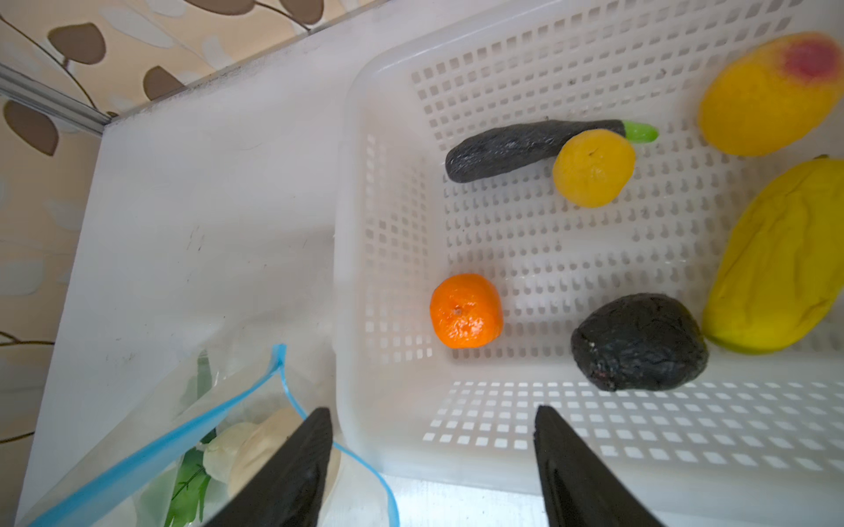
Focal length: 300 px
The orange near 467,310 is at a depth of 221 millimeters.
The gripper is lined up with the basket near 365,229 once it moves 45 millimeters left and 9 millimeters up.
To line up with the orange near 467,310, the gripper must shift right.
